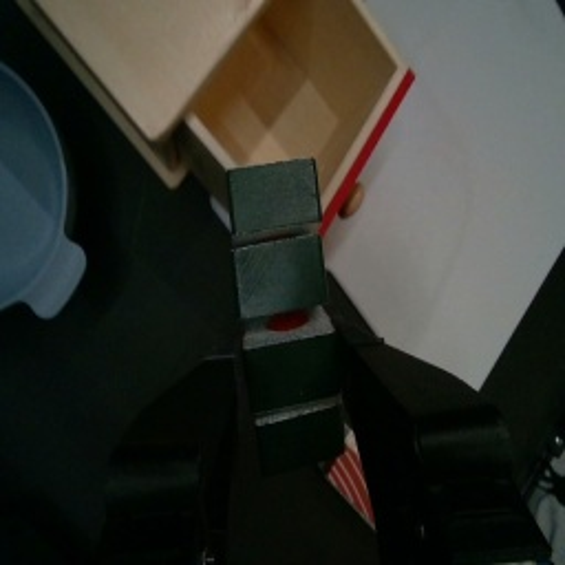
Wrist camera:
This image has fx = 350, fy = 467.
(1) For this image, determine the depth of pixel [449, 51]. (Unit: millimeters) Format: JSON
Solution: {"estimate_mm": 319}
(2) Say the depth of the drawer at [283, 100]. (Unit: millimeters) Format: JSON
Solution: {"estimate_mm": 272}
(3) In terms of distance from the camera, does pixel [164, 67] exceed pixel [409, 38]? Format: JSON
Solution: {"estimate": false}
(4) Quick one: depth of pixel [197, 347]? (Unit: millimeters) Format: JSON
Solution: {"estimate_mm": 275}
(5) Would you say pixel [504, 345] or pixel [193, 508] is farther from the camera? Format: JSON
Solution: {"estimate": "pixel [504, 345]"}
